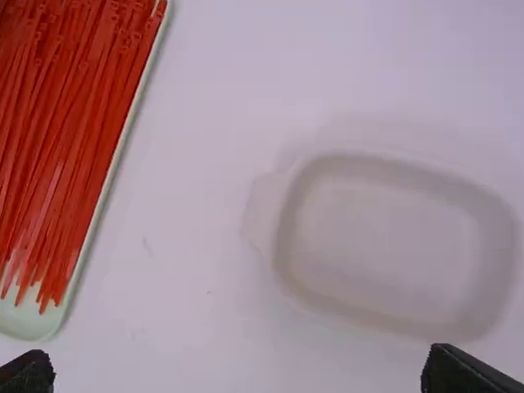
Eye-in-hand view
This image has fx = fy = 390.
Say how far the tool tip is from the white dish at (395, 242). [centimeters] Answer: 27.9 cm.
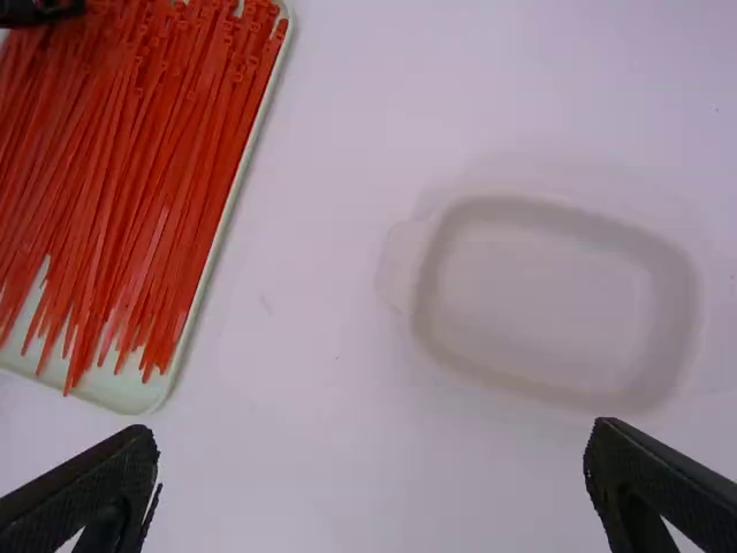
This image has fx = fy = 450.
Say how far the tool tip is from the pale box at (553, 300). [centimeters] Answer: 27.9 cm.
